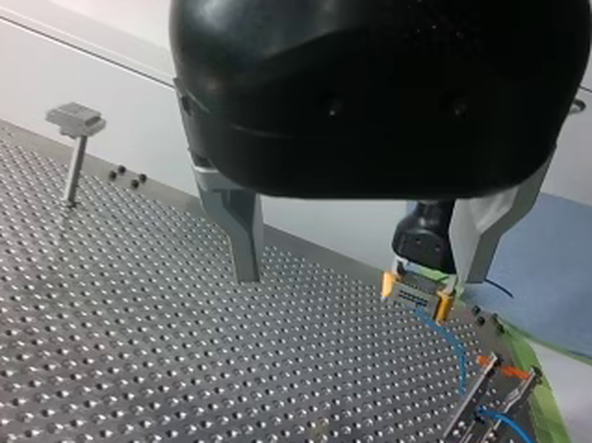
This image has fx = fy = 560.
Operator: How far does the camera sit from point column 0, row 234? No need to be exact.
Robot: around 54 cm
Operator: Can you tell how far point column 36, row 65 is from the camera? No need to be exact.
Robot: around 121 cm
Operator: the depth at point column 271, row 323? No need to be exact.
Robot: around 57 cm
